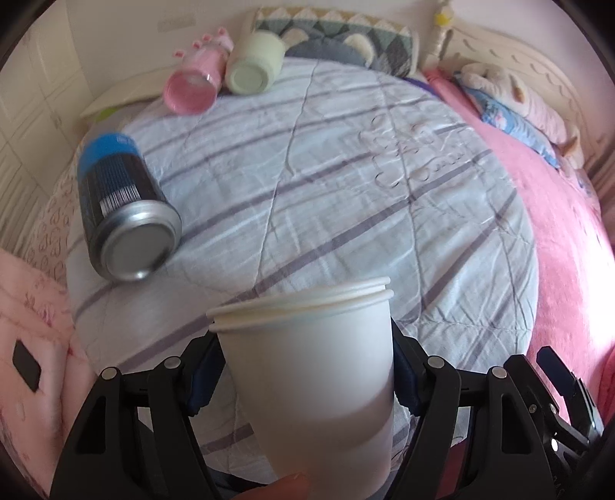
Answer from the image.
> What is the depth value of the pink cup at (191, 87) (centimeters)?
19.9 centimeters
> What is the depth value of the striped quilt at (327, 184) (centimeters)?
18.2 centimeters
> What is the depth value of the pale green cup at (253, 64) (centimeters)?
20.7 centimeters
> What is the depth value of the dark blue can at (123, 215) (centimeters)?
9.6 centimeters
